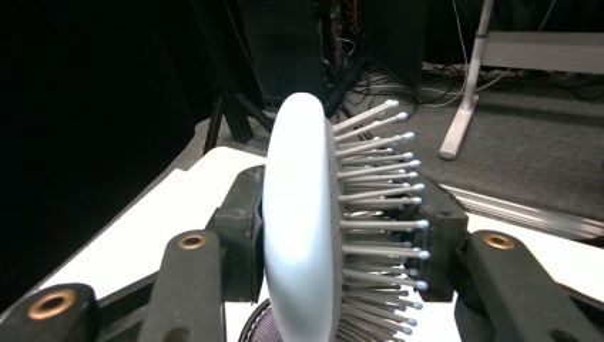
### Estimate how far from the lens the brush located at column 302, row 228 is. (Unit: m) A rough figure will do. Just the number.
0.07

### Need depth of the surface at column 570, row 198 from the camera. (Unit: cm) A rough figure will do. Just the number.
111

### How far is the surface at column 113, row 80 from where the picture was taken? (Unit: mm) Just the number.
1068

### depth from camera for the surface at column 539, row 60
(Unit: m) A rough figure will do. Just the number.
1.24

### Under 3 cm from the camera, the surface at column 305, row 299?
No

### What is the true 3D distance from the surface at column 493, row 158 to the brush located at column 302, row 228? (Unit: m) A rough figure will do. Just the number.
1.48

